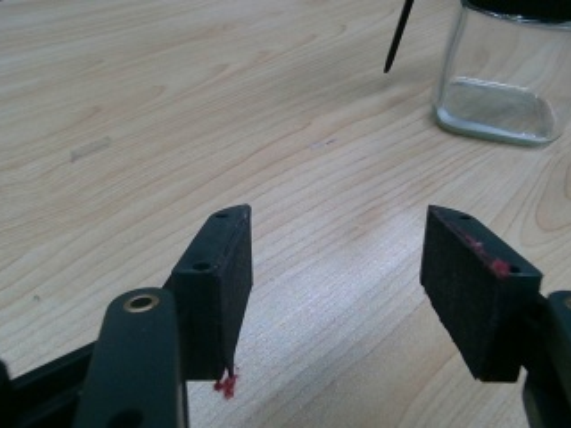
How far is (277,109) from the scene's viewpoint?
0.785 feet

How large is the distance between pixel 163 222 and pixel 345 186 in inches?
3.44

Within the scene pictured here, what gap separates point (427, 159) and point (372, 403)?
0.131 metres

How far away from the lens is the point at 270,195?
18.8 centimetres

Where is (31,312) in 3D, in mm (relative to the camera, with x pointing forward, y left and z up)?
(147, 94, -37)

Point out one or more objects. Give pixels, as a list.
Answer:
- glass jar (518, 81)

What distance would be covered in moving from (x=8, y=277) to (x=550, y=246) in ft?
0.742

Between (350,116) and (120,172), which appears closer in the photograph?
(120,172)

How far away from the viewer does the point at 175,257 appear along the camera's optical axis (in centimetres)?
16.3

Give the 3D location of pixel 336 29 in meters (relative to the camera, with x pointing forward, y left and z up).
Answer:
(0.322, -0.043, 0.155)

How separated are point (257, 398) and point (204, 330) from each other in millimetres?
64

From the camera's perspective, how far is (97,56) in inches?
11.44

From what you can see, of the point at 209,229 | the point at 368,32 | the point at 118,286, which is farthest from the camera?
the point at 368,32

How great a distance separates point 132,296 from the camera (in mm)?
69

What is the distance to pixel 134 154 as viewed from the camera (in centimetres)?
21.0

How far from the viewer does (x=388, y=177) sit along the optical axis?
0.195 meters

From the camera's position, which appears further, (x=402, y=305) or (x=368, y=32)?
(x=368, y=32)

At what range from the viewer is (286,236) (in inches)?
6.68
